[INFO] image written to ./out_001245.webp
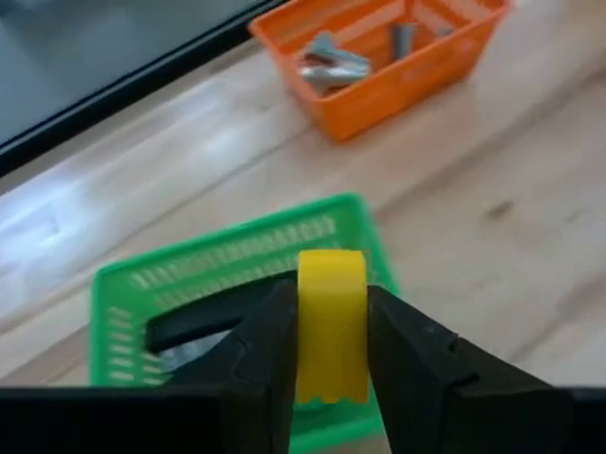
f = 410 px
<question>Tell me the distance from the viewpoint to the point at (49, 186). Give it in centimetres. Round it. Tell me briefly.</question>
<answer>Somewhere near 33 centimeters.</answer>
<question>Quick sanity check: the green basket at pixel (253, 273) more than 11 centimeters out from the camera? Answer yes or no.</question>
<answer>yes</answer>
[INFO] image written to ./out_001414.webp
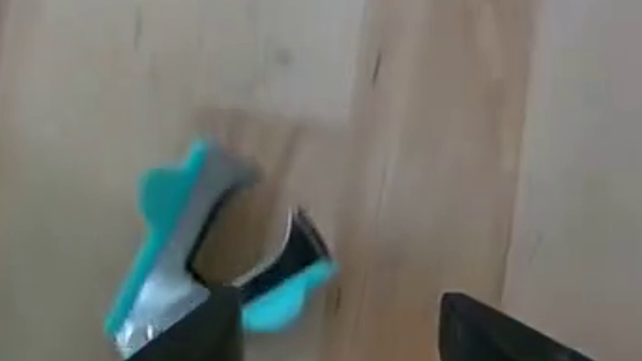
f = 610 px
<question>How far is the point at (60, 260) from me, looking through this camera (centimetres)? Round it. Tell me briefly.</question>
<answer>Estimated at 15 centimeters.</answer>
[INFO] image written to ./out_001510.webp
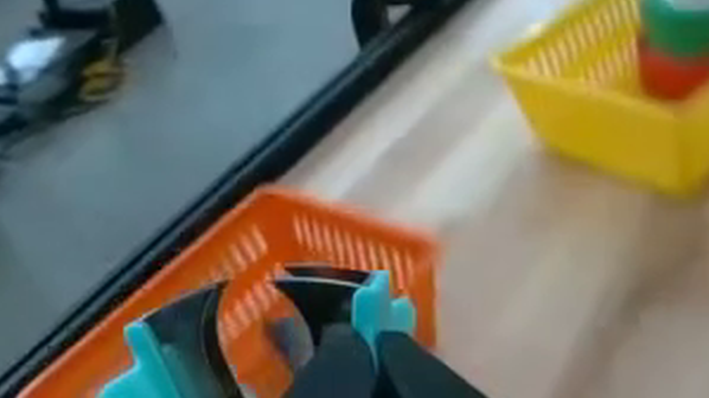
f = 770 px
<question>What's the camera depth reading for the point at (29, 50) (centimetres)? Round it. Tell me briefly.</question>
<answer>Approximately 322 centimeters.</answer>
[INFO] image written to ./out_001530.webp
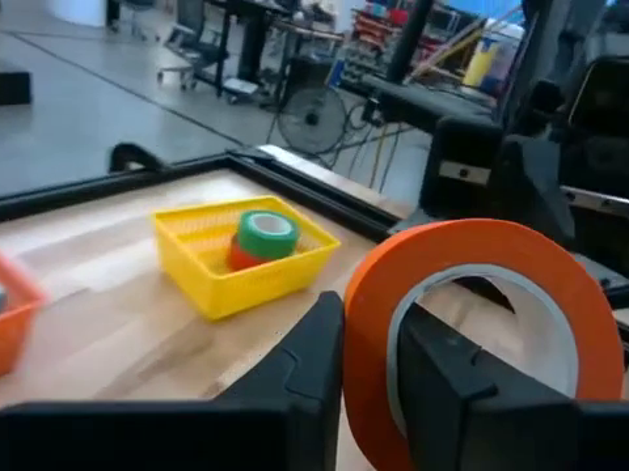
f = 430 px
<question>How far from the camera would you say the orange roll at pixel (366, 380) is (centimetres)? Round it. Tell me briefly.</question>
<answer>Approximately 9 centimeters.</answer>
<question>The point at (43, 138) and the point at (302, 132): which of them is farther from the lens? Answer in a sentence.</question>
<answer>The point at (302, 132) lies farther out.</answer>
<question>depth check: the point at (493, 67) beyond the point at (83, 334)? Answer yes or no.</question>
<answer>yes</answer>
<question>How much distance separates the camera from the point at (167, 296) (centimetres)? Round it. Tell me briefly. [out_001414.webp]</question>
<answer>Looks like 13 centimeters.</answer>
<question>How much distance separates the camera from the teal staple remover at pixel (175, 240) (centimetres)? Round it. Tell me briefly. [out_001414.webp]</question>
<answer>Somewhere near 14 centimeters.</answer>
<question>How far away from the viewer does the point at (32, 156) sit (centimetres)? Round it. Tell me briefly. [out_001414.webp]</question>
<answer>15 centimeters or so.</answer>
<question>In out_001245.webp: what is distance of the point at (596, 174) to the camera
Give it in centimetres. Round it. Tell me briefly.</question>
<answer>Close to 26 centimeters.</answer>
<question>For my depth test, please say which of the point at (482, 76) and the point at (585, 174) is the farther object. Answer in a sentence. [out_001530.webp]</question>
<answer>It's the point at (482, 76).</answer>
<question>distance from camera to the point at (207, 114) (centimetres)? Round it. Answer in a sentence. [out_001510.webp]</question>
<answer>The point at (207, 114) sits about 254 centimeters away.</answer>
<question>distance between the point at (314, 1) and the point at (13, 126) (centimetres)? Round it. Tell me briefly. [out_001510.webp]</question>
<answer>Around 128 centimeters.</answer>
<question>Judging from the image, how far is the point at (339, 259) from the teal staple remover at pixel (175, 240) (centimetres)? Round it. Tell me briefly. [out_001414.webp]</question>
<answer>approx 4 centimeters</answer>
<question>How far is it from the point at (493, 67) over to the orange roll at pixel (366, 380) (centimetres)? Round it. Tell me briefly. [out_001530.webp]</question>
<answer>Roughly 118 centimeters.</answer>
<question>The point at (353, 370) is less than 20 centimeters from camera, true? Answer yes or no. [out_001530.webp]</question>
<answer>yes</answer>
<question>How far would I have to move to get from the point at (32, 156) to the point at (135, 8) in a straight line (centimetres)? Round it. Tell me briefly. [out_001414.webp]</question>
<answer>Estimated: 5 centimeters.</answer>
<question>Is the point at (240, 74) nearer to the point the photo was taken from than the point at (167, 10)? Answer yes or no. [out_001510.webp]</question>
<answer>yes</answer>
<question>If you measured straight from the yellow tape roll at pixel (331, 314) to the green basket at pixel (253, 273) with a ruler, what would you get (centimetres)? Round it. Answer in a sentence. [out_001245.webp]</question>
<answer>They're about 14 centimeters apart.</answer>
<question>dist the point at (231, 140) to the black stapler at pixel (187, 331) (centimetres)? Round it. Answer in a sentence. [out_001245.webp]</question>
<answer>The distance is about 16 centimeters.</answer>
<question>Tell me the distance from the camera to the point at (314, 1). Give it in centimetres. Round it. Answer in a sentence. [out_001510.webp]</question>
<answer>Its depth is about 301 centimeters.</answer>
